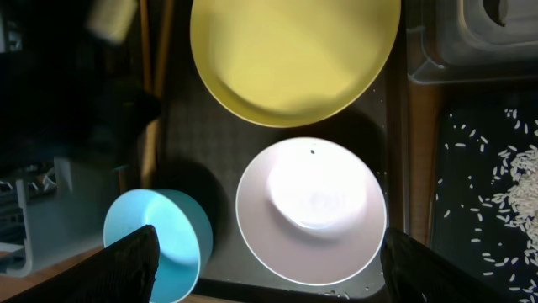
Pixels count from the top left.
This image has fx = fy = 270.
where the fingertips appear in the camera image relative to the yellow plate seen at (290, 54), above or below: below
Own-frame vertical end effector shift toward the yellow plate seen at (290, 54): up
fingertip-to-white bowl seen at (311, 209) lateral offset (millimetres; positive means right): +42
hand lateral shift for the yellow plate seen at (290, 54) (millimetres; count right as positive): +21
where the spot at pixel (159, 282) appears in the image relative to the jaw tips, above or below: below
